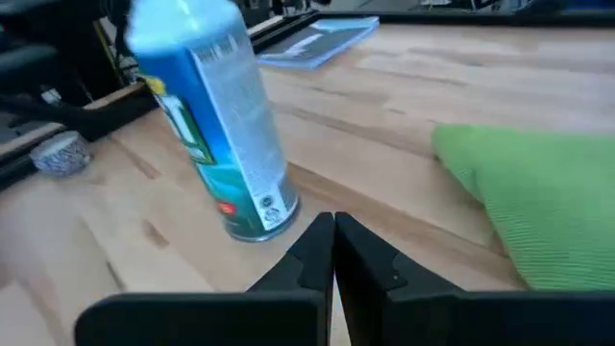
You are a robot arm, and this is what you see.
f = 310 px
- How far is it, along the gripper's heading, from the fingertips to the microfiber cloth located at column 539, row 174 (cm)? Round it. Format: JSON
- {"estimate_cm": 9}
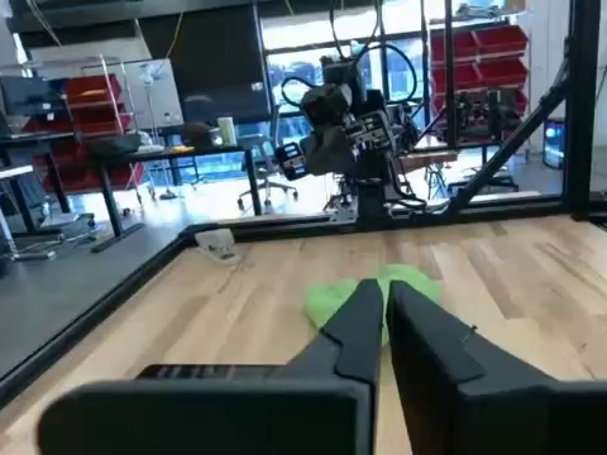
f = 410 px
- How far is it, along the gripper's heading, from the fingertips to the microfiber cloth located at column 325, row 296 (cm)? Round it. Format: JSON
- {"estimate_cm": 33}
